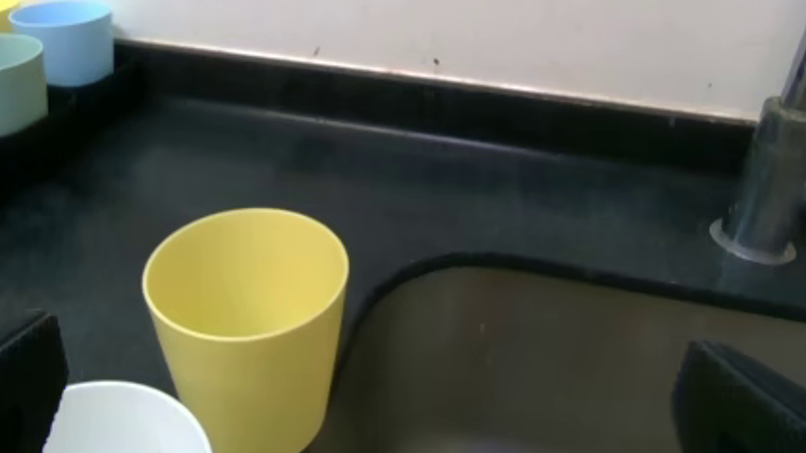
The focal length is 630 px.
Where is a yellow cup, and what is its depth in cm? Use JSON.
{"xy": [245, 274], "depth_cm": 27.1}
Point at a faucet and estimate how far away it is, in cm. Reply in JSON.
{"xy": [793, 172], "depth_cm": 34.9}
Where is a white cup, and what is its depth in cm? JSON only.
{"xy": [126, 430], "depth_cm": 23.3}
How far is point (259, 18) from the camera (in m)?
0.522
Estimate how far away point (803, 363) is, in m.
0.318
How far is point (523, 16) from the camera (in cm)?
46.8
